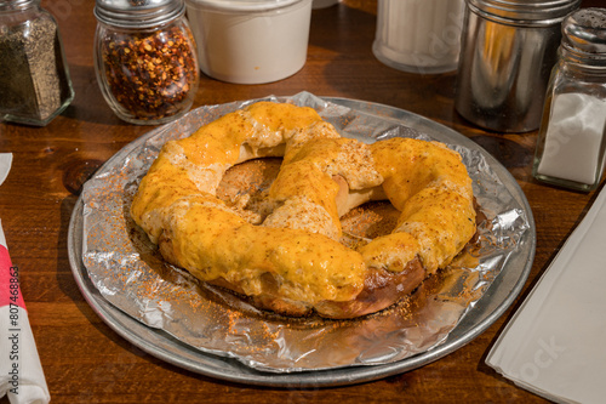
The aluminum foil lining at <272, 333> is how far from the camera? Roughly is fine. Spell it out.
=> sixty-three centimetres
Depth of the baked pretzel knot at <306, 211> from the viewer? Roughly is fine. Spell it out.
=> sixty-seven centimetres
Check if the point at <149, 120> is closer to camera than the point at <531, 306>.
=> nope
